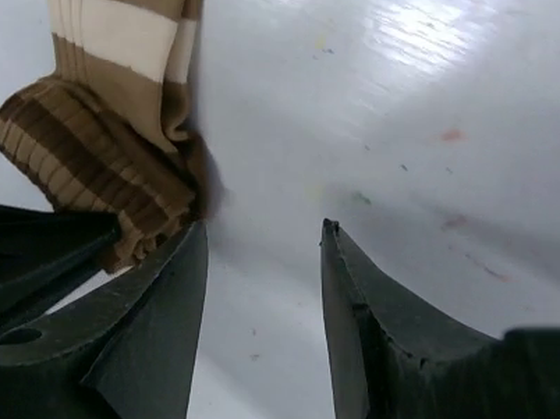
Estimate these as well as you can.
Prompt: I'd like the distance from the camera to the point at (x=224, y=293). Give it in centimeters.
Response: 24.4 centimeters

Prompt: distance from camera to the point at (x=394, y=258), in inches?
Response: 7.0 inches

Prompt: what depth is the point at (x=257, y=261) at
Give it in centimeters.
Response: 22.1 centimeters

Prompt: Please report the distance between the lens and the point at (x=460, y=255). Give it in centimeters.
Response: 16.3 centimeters

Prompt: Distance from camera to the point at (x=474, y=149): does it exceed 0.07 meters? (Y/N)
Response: Y

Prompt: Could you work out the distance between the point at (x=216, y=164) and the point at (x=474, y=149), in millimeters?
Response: 100 millimeters

